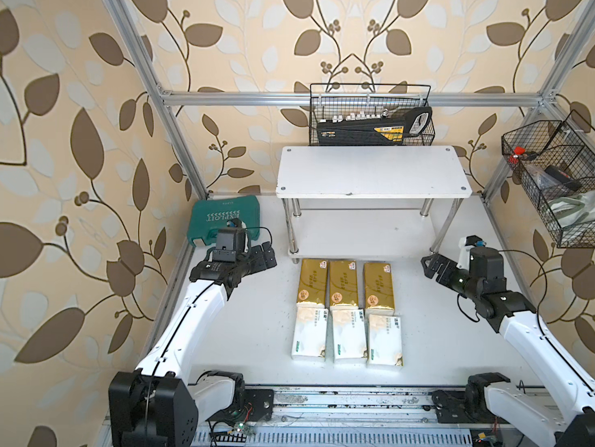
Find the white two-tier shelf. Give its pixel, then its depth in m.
(394, 200), 1.228 m
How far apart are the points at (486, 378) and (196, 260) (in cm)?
92.8
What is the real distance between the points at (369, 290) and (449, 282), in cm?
23.9
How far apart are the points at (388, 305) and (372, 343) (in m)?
0.12
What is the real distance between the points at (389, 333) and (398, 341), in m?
0.03
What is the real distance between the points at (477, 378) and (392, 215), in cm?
56.4
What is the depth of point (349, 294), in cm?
87.7
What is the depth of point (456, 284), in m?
0.72
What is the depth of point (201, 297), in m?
0.52
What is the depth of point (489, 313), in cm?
58.2
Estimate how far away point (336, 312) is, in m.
0.86
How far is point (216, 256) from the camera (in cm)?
62.9
